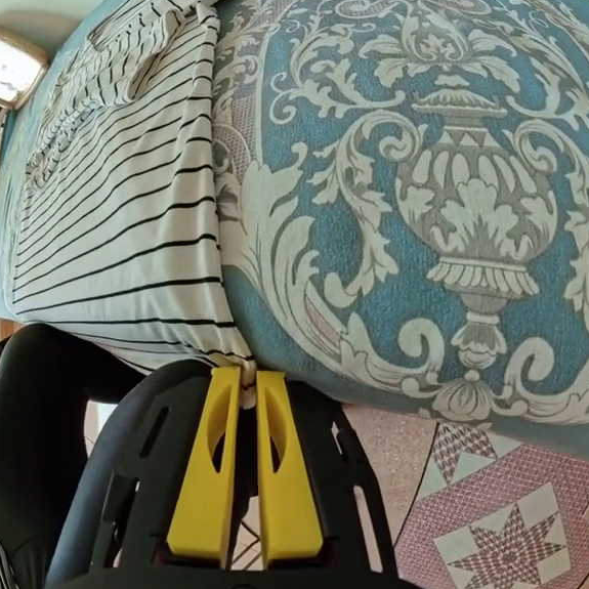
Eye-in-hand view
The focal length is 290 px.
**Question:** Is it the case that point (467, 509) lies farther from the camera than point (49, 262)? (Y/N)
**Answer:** Y

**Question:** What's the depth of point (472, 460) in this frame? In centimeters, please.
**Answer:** 51.7cm

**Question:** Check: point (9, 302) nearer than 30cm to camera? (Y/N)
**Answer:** N

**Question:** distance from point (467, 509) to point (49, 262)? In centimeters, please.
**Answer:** 95.0cm

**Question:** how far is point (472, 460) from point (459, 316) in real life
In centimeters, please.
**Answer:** 62.8cm

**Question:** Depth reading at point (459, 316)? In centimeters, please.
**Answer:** 11.3cm

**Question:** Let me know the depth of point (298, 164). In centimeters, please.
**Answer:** 15.6cm

